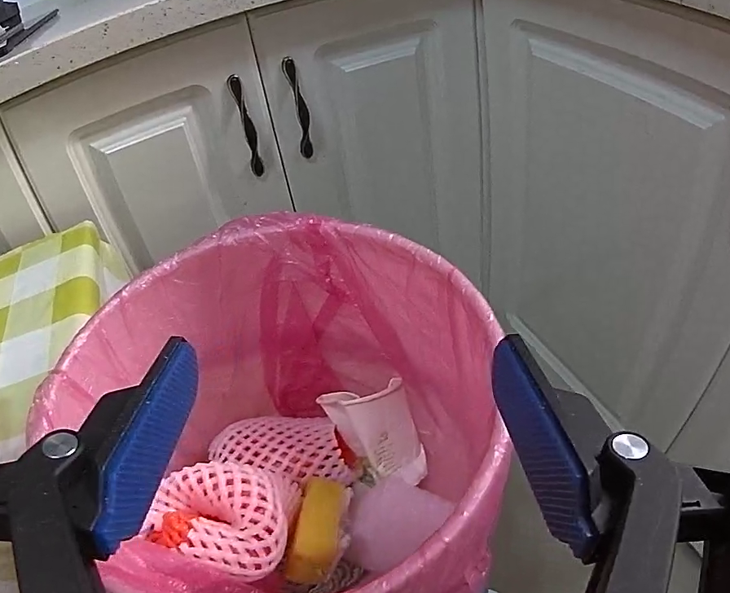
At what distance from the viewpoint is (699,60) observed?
32.2cm

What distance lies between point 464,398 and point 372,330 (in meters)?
0.08

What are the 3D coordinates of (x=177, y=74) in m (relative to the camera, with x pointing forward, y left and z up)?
(0.470, 0.201, 0.232)

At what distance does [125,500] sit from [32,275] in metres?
0.47

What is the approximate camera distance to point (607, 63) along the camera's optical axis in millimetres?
429

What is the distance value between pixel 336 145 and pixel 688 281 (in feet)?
1.47

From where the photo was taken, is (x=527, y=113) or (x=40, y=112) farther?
(x=527, y=113)

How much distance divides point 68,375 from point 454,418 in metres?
0.24

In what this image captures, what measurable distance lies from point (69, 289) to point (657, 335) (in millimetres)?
635

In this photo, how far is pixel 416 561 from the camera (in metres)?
0.15

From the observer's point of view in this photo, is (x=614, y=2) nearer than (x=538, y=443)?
No

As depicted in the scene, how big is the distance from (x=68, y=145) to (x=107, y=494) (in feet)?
1.70

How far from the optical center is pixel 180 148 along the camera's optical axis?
20.66 inches

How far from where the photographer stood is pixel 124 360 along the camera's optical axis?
28.4 cm

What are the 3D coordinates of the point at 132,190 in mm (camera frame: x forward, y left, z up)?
(527, 268, 116)

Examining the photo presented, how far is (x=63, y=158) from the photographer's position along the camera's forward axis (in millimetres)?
467

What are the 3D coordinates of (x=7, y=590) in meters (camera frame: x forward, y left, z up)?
(0.206, 0.206, -0.189)

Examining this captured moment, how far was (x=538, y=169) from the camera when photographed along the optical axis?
2.045ft

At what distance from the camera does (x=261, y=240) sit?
0.31m

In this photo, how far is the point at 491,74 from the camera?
0.61 metres

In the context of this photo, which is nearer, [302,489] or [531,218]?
[302,489]

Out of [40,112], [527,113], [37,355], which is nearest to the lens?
[37,355]

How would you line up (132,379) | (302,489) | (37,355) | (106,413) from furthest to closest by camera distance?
(37,355), (302,489), (132,379), (106,413)
